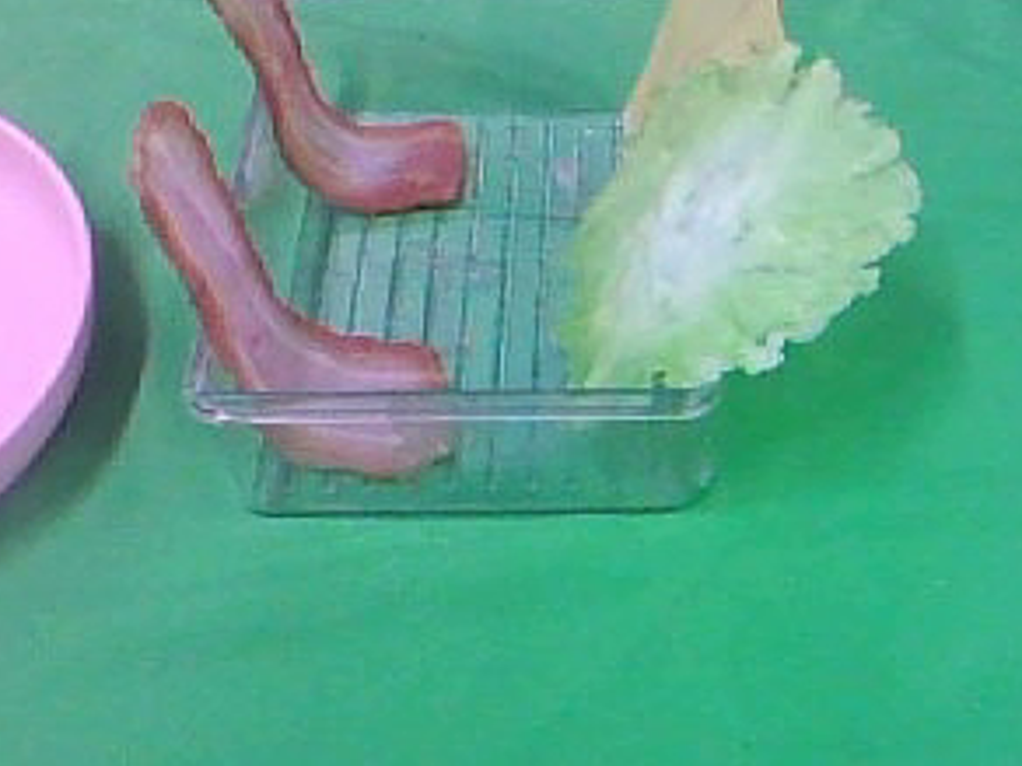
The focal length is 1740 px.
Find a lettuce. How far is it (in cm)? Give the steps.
Position in the image: (757, 201)
Edges: (567, 353), (869, 108)
Size in the image = √((869 − 567)² + (353 − 108)²) = 389 px
Real size ≈ 10.2 cm
Distance = focal length × real size / size in the image = 1740 × 10.2 / 389 = 45.6 cm
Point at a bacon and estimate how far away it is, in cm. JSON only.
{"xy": [390, 166], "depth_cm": 53.6}
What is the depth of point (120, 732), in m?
0.416
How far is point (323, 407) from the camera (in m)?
0.434
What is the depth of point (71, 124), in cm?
56.9
